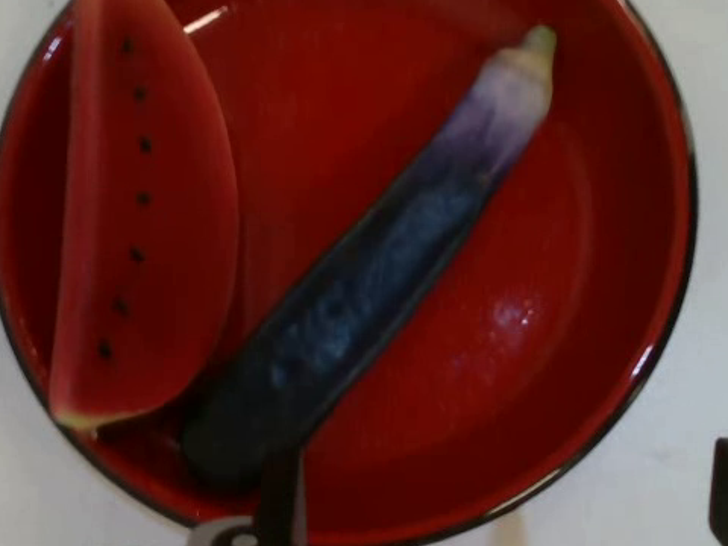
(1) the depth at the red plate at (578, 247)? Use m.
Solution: Around 0.334 metres
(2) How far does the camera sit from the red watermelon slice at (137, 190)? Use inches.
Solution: Around 11.2 inches
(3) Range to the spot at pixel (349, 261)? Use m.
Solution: Around 0.302 metres
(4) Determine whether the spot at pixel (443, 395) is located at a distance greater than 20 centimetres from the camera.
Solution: Yes
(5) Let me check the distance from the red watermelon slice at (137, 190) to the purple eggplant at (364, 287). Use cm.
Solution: Around 7.8 centimetres
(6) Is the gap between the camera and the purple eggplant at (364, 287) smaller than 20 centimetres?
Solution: No
